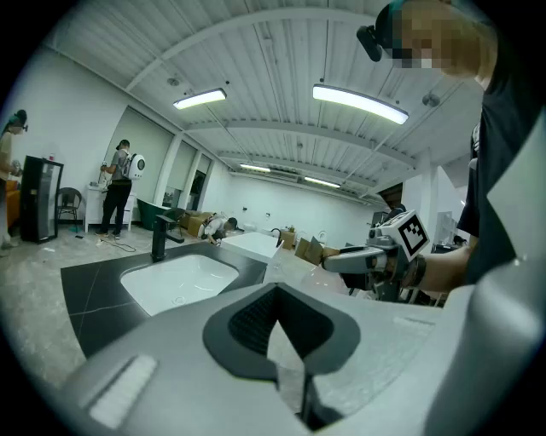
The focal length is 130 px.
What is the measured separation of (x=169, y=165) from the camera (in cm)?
280.2

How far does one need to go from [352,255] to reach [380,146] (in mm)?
2571

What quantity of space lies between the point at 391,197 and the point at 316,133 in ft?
11.435

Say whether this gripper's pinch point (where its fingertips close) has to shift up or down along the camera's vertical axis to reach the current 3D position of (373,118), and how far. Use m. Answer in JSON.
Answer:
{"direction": "up", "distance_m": 1.612}

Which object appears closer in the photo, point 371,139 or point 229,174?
point 371,139

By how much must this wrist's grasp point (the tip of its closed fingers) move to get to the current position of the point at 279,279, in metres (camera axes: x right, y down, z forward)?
(0.088, 1.039, 2.069)

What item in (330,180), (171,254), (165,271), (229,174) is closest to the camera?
(165,271)

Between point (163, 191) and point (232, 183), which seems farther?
point (232, 183)

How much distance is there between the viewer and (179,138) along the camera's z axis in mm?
2797

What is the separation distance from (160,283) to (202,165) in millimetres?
4794

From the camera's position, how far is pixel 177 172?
326.6 cm

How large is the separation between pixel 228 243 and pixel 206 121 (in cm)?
306.0

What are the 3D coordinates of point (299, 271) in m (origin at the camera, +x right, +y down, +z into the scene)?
(0.573, 1.162, 2.710)

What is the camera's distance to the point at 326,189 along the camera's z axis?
4680mm

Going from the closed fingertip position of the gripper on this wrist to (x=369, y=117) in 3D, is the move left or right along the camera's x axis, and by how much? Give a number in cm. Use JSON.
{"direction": "right", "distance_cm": 146.1}

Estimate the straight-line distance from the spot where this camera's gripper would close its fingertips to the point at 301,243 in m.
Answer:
0.124

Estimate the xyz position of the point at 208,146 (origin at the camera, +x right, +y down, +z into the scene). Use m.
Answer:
(-2.166, -2.401, 3.670)

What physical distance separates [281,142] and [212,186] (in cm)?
292.6

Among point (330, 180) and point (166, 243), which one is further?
point (330, 180)

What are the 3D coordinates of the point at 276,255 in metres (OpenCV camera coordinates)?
(0.046, 0.588, 2.045)

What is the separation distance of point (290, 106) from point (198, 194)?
410.5 cm

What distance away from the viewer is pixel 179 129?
2.678 m

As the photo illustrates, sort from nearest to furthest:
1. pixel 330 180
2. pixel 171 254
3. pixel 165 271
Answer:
pixel 165 271 < pixel 171 254 < pixel 330 180

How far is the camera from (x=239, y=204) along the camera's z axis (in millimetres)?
5074

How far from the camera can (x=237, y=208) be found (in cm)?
508.3

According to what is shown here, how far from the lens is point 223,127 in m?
2.335

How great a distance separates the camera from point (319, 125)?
6.645 ft
